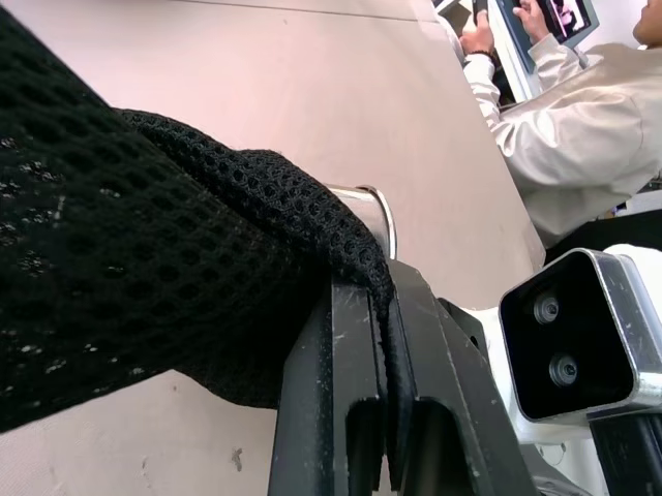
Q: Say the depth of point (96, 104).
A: 2.5 inches
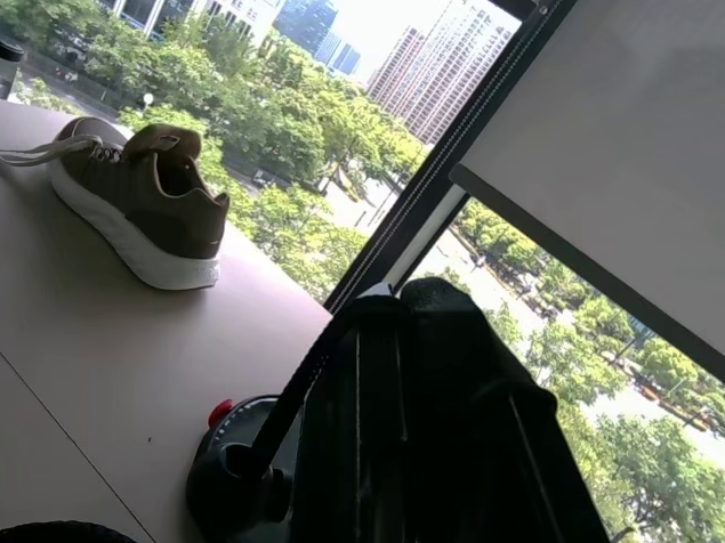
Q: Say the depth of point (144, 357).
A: 14.4 inches
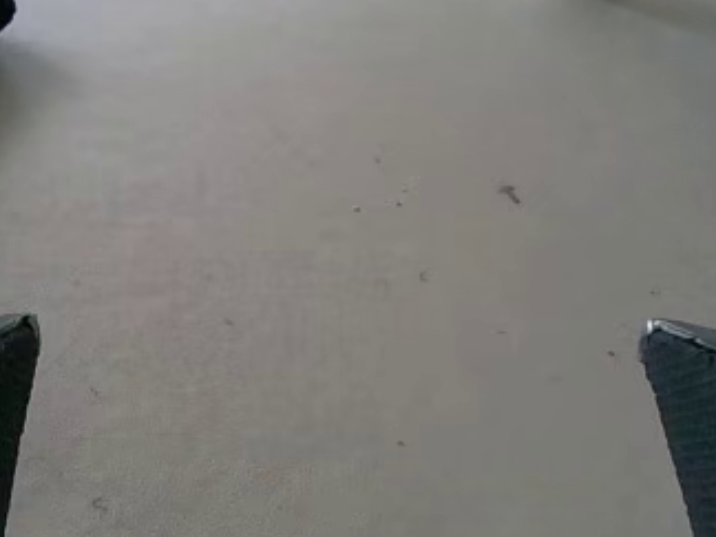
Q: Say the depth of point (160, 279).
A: 7.2 inches
